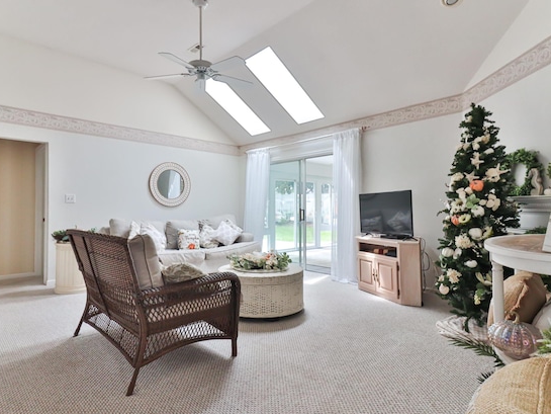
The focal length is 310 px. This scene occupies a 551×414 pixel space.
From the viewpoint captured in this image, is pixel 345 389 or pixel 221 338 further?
pixel 221 338

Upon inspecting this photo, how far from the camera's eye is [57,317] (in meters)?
3.24

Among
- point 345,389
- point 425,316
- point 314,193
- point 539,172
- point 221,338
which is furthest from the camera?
point 314,193

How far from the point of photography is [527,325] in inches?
45.6

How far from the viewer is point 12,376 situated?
2069mm

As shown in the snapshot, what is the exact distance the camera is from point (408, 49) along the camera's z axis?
379cm

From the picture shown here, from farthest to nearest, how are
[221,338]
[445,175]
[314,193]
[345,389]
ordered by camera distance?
[314,193]
[445,175]
[221,338]
[345,389]

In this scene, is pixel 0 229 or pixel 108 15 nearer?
pixel 108 15

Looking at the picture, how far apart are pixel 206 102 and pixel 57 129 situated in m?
2.61

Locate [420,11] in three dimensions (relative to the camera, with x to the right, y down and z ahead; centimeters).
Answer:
(150, -203, 335)

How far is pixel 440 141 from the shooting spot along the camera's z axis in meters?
4.32

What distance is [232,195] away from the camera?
696 centimetres

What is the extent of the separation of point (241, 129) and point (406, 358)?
5197mm

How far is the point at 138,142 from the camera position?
5469mm

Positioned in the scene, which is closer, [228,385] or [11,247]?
[228,385]

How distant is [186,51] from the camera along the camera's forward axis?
452cm

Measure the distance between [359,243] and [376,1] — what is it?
119 inches

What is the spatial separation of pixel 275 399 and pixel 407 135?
3.98 meters

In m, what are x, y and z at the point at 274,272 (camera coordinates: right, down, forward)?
(-0.02, 0.71, 3.40)

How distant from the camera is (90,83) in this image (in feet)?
16.1

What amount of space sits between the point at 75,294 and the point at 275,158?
13.7 ft

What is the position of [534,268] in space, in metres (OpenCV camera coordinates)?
(0.72, 0.17, 0.91)

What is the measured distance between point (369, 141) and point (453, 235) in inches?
90.1
